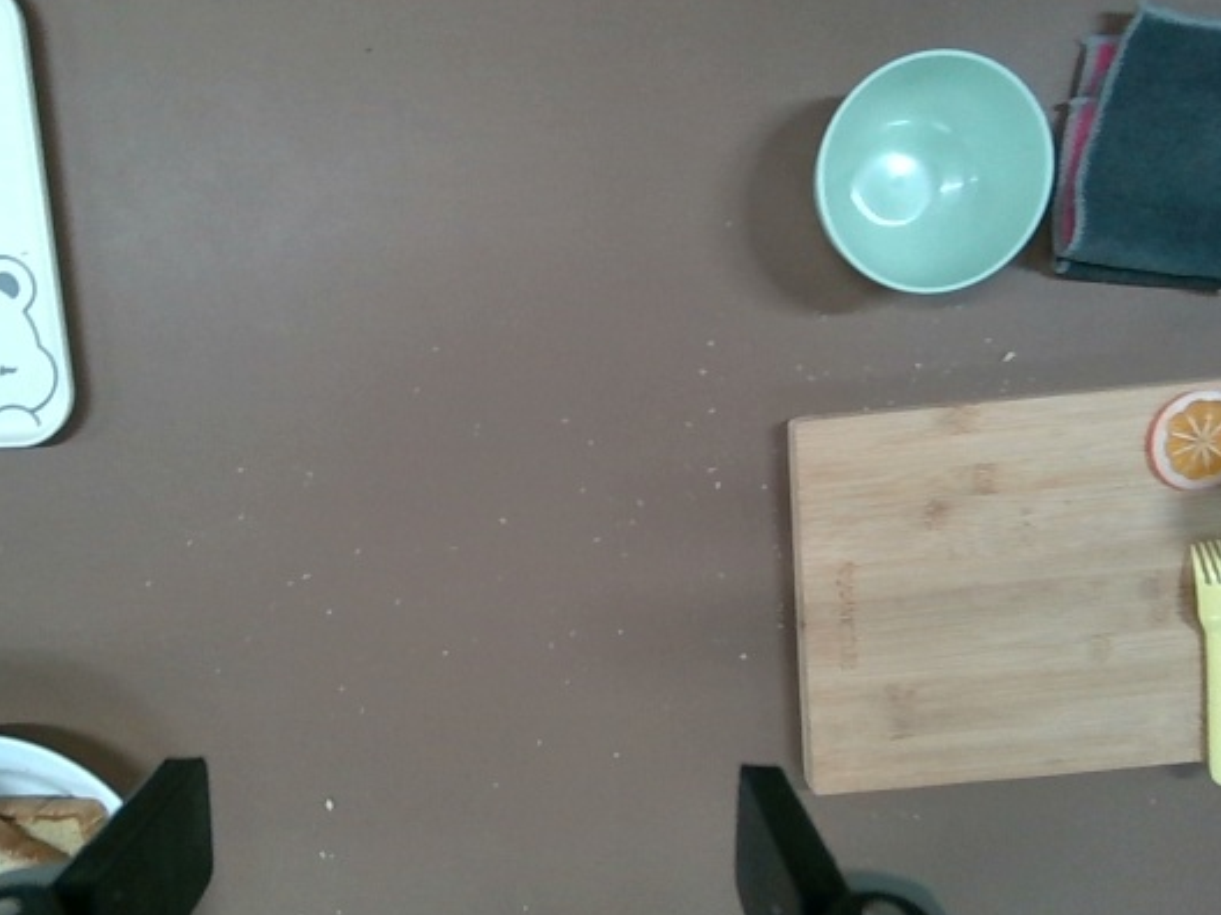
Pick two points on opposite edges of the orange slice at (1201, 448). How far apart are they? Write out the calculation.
Actual size ~ 5.5 cm
Endpoints: (1201, 392), (1201, 487)
Apparent size = 487 - 392 = 95 px
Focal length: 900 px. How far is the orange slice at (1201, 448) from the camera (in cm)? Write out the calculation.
Depth = focal length * actual size / apparent size = 900 * 5.5 / 95 = 52.1 cm
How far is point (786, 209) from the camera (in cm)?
51.0
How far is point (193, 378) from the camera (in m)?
0.53
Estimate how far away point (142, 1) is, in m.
0.50
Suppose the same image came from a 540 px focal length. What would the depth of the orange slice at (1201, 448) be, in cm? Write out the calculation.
Depth = focal length * actual size / apparent size = 540 * 5.5 / 95 = 31.3 cm
